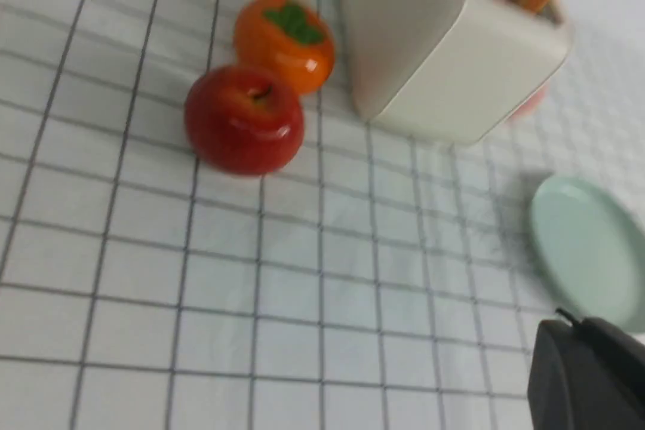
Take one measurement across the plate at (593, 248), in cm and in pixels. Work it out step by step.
Physical span ≈ 16.8 cm
Edges: (558, 175), (633, 332)
Apparent span = √((633 − 558)² + (332 − 175)²) = 174 px
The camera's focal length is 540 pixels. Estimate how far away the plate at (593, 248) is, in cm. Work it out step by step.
Distance = focal length × physical span / apparent span = 540 × 16.8 / 174 = 52.1 cm
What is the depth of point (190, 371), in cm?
31.1
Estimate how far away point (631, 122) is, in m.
0.712
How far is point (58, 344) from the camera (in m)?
0.283
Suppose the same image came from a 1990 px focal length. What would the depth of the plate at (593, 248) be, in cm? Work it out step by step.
Distance = focal length × physical span / apparent span = 1990 × 16.8 / 174 = 192.1 cm
